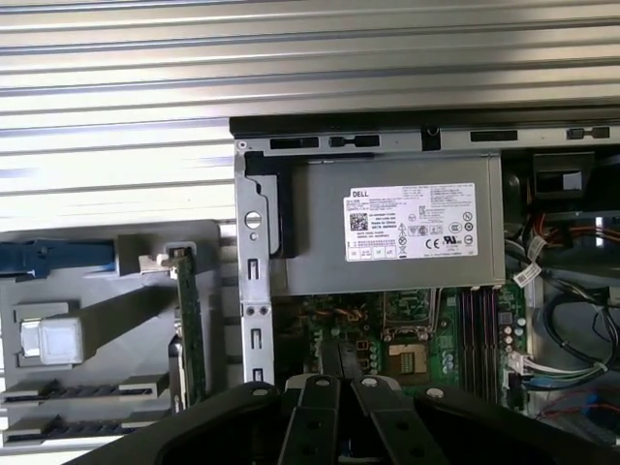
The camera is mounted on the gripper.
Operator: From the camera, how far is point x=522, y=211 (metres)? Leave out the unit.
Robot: 0.361
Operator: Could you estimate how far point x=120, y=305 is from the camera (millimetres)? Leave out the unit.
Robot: 302
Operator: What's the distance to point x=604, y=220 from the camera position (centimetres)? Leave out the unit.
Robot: 36.5
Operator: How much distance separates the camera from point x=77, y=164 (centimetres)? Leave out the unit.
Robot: 37.5
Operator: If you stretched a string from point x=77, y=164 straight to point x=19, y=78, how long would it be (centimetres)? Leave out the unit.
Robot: 10.1
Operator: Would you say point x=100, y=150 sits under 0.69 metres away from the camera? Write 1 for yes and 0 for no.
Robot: 1
